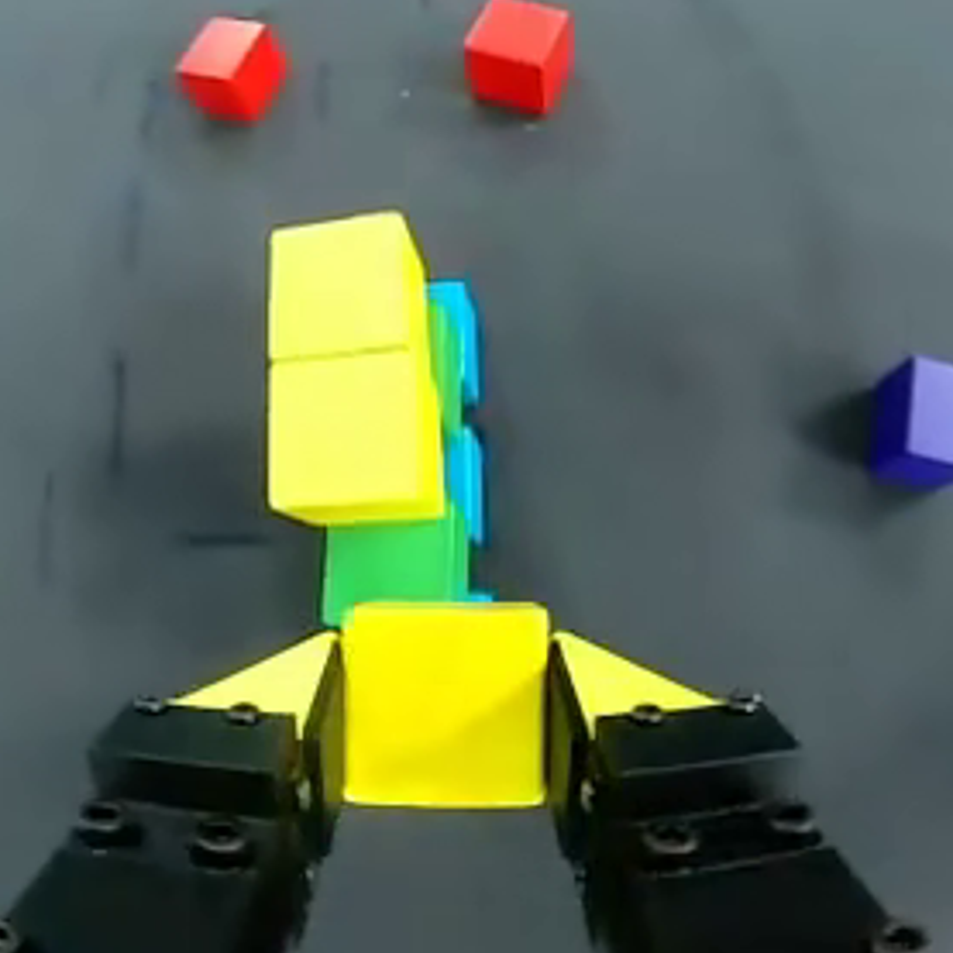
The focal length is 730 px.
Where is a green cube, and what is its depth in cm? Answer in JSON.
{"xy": [390, 559], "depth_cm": 15.9}
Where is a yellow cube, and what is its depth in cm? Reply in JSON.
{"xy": [445, 682], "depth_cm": 10.8}
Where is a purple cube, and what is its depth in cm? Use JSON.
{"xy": [934, 407], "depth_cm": 17.6}
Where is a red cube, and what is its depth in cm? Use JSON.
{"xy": [239, 63], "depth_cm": 25.6}
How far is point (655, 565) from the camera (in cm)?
20.5
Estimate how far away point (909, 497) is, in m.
0.197
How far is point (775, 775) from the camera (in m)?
0.067
